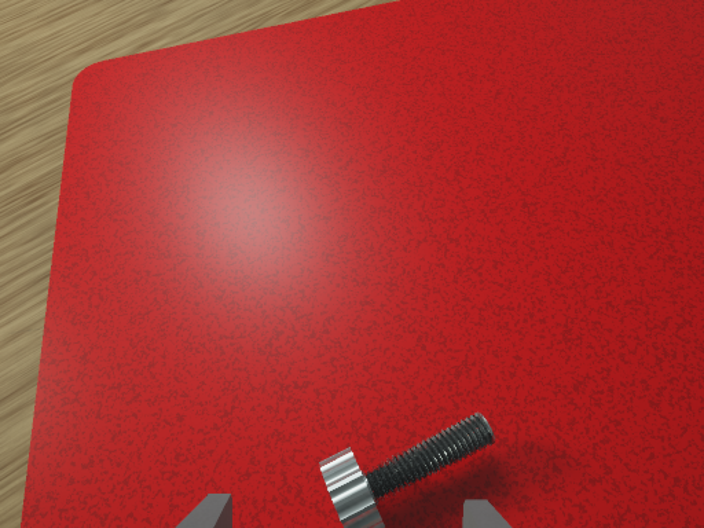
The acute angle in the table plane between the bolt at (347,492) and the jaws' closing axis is 26 degrees.
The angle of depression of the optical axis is 59 degrees.
